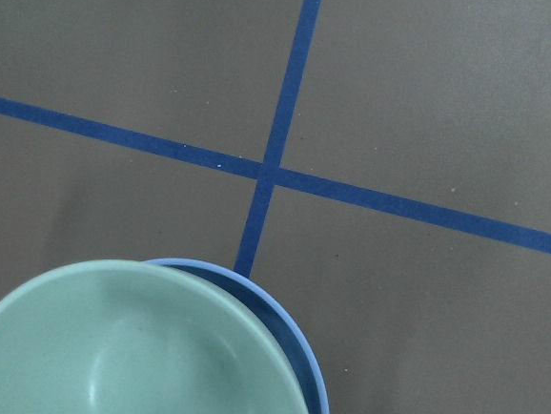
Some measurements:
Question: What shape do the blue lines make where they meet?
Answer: They form a cross.

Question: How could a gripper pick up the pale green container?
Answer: Pinch its rim gently.

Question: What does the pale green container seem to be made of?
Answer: It seems to be made of smooth plastic.

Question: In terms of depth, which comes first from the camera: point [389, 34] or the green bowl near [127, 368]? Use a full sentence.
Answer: Comparing point [389, 34] with the green bowl near [127, 368], the nearer to the camera is the green bowl near [127, 368].

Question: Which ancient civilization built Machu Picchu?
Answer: The Inca

